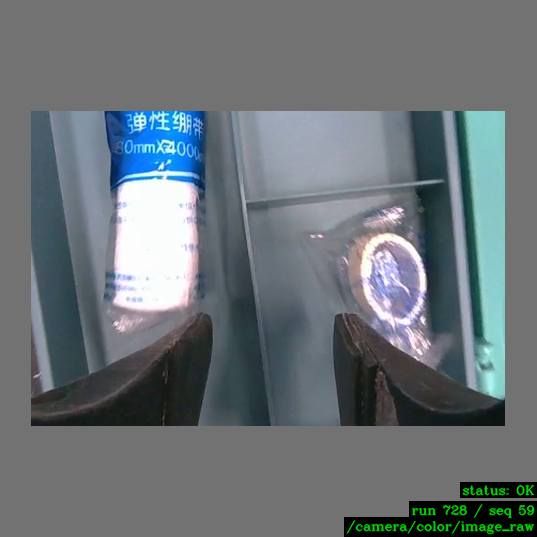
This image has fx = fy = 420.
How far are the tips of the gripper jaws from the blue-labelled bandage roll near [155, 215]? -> Distance from the claw tips to the blue-labelled bandage roll near [155, 215] is estimated at 54 mm.
